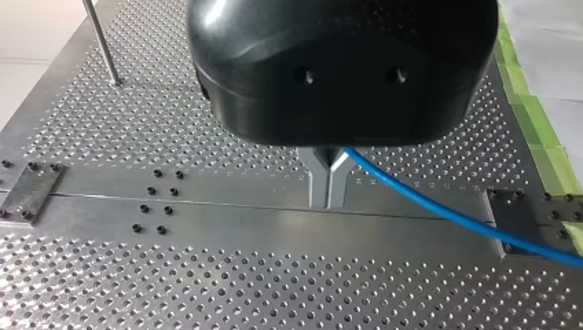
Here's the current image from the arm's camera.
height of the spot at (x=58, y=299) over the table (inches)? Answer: Around 0.0 in.
